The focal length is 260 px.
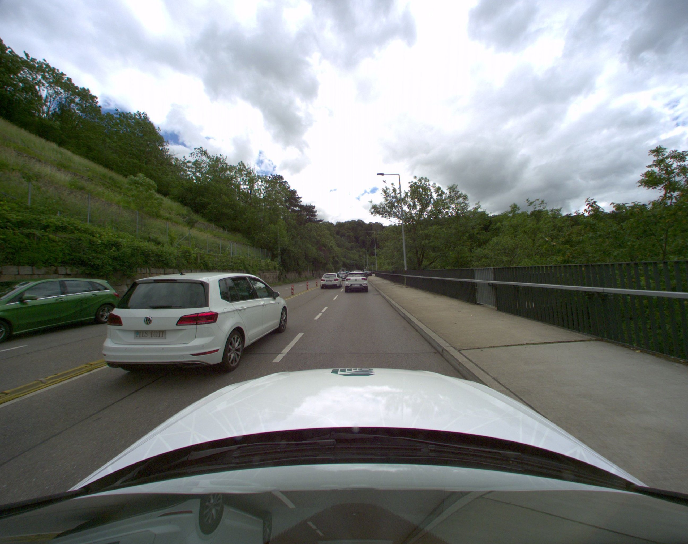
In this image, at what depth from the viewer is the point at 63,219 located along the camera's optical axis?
11.0 metres

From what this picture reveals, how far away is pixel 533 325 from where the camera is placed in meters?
5.69

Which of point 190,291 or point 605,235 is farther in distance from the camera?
point 605,235

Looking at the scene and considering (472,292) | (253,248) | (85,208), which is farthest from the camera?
(253,248)

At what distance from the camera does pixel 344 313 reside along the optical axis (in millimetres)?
9722

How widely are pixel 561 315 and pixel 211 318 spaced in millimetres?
6612

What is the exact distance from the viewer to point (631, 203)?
6.00 meters

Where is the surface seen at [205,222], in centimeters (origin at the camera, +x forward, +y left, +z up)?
(3742, 2085, 685)

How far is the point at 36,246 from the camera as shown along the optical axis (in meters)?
9.32

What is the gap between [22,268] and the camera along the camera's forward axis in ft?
29.0

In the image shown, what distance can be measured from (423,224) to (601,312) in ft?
83.9

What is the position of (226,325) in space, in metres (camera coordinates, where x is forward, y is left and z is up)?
(3.92, 1.86, -0.82)

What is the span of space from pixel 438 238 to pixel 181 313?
2376 centimetres

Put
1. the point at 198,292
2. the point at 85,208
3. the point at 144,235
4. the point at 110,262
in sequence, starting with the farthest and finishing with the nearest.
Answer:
the point at 144,235 > the point at 85,208 > the point at 110,262 > the point at 198,292

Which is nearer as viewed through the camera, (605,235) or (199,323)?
(199,323)

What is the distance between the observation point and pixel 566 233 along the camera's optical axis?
337 inches

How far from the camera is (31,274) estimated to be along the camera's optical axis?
910 cm

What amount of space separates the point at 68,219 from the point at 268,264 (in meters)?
22.4

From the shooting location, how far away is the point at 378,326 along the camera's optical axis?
741 centimetres

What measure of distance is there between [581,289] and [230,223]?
46796 mm

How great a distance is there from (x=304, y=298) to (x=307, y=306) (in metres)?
3.67

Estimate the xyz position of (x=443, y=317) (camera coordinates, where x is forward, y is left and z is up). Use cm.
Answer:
(736, -271, -133)

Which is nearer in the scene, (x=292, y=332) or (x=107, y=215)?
(x=292, y=332)
